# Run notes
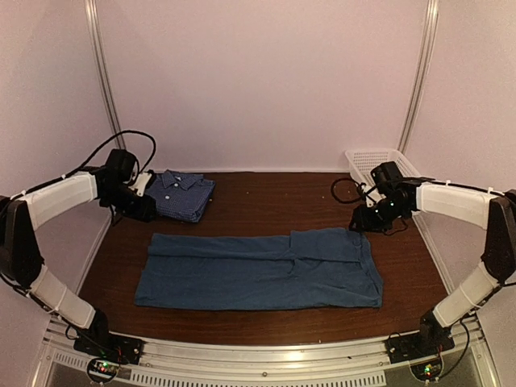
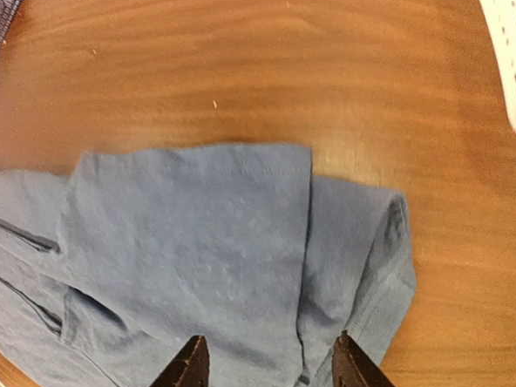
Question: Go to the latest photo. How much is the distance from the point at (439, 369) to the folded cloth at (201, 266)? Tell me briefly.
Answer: Just about 174 mm.

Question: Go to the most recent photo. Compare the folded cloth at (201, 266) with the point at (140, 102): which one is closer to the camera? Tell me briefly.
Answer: The folded cloth at (201, 266), by the look of it.

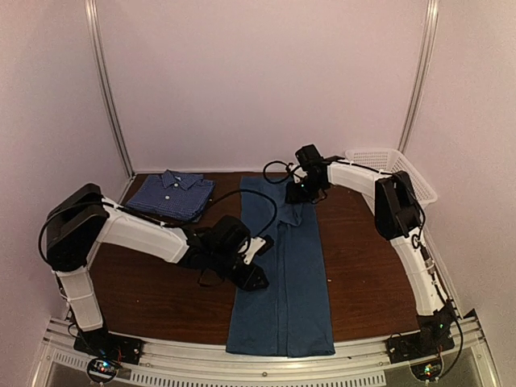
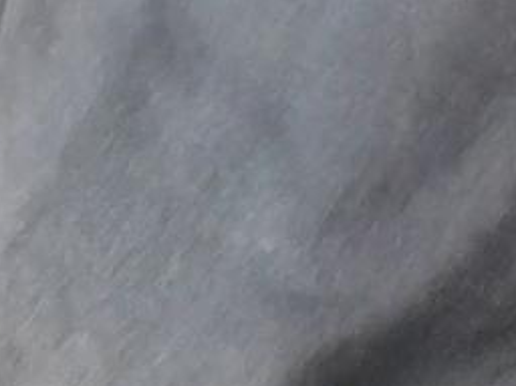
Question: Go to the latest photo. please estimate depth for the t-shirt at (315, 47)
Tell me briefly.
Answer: Somewhere near 110 mm.

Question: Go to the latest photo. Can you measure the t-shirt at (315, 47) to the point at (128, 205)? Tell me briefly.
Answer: Straight line: 44 mm.

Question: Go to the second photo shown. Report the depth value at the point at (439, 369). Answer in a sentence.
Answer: The depth is 145 mm.

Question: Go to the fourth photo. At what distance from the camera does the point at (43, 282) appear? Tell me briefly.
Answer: Roughly 128 mm from the viewpoint.

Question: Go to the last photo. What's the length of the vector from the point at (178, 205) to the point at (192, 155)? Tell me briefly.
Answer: Roughly 9 mm.

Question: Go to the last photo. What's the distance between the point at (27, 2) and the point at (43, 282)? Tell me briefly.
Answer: Somewhere around 55 mm.

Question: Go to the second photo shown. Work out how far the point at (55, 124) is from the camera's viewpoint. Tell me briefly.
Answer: 233 mm.

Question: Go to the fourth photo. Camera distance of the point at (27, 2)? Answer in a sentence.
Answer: The depth is 130 mm.

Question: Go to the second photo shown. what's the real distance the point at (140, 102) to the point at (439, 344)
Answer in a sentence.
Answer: I'd say 271 mm.

